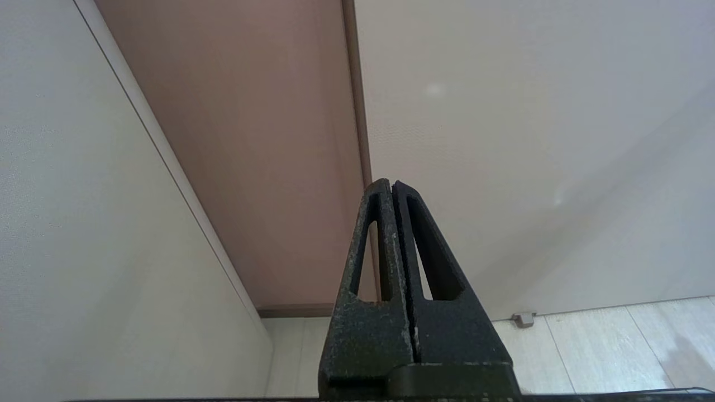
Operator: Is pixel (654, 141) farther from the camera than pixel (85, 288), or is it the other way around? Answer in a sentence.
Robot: Pixel (654, 141) is farther.
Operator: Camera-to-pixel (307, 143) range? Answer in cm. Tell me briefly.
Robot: About 59.9 cm from the camera.
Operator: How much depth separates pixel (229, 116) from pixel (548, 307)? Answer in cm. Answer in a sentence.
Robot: Pixel (548, 307) is 23.5 cm farther back.
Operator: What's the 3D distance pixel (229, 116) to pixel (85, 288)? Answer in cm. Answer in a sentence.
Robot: My estimate is 31.8 cm.
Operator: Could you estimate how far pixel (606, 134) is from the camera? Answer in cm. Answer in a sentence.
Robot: It's roughly 51.5 cm from the lens.
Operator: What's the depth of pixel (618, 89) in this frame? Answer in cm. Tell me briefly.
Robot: Looks like 46.9 cm.
